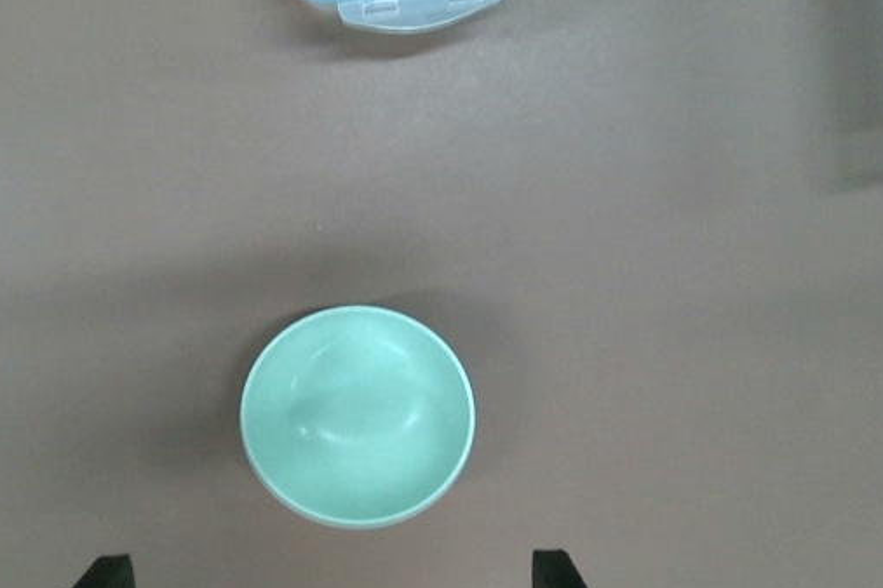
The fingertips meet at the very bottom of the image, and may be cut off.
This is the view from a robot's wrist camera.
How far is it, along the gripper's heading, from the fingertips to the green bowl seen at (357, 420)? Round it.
25 cm.

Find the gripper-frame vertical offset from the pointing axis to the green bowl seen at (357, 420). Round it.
Down 3 cm.

